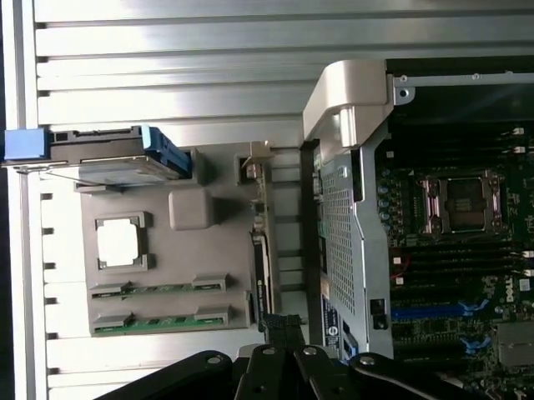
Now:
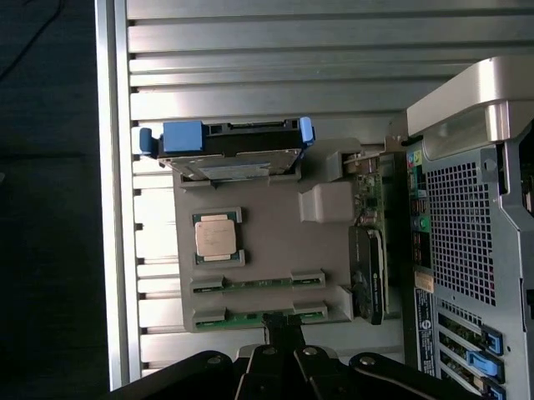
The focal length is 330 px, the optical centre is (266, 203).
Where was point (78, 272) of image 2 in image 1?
hidden
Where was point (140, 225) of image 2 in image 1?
[50, 229]
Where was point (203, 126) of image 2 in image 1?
[47, 133]
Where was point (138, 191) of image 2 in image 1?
[48, 195]
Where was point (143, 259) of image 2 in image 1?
[53, 264]
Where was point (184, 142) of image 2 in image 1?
[25, 149]
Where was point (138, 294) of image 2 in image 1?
[45, 299]
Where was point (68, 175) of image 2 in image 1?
hidden
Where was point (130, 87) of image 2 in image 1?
[38, 90]
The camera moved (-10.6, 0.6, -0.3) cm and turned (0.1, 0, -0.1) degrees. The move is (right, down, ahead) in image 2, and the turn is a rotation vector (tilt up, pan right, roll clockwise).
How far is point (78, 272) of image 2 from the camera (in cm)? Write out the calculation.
In image 1: hidden, so can't triangulate
Depth: about 121.2 cm
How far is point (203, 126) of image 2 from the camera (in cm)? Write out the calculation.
In image 1: (47, 133)
Lens distortion: small
With the camera's turn undone = (47, 133) rotated by (-0.1, 0, 0.1) degrees = (47, 133)
Parallax in x = 47 - 203 = -156 px
Pixels from centre = 47 - 266 = -219 px
Depth = (focal length * move right - pixels from centre * move ahead) / parallax = (330 * (-10.6) - (-219) * (-0.3)) / (-156) = (-3498 - 65.7) / (-156) = -3563.7 / (-156) = 22.8 cm
